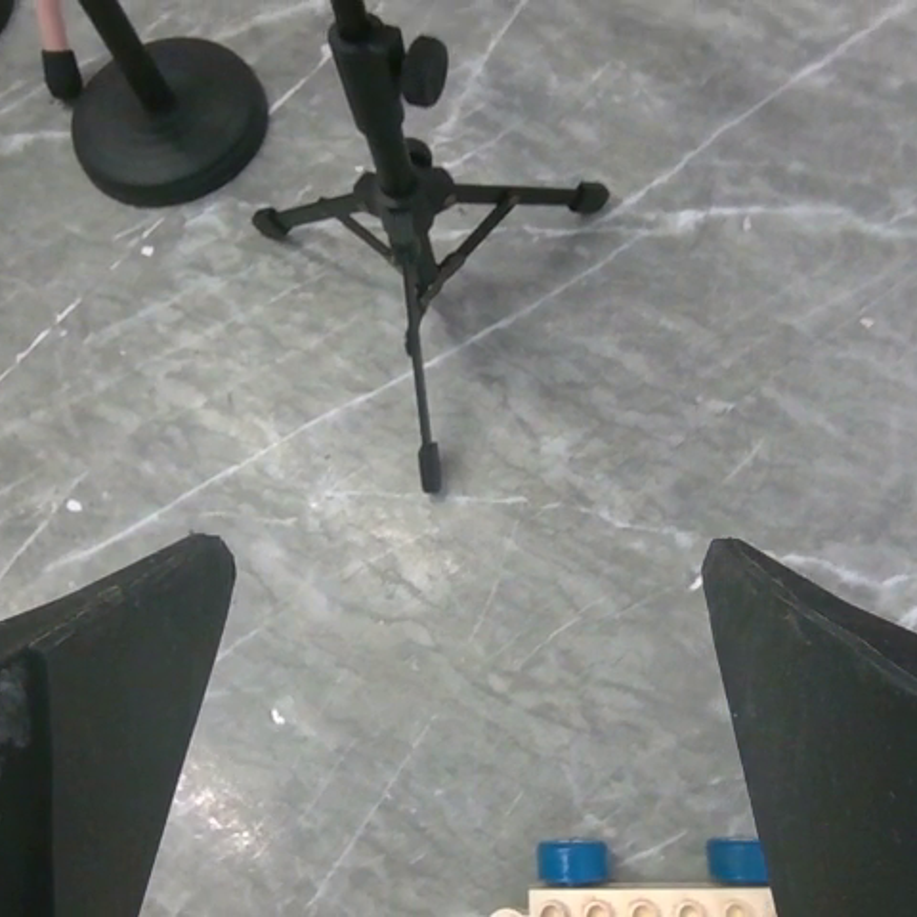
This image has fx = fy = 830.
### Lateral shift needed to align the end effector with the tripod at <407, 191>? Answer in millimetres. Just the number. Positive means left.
29

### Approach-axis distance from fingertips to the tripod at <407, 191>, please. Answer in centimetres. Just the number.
21.4

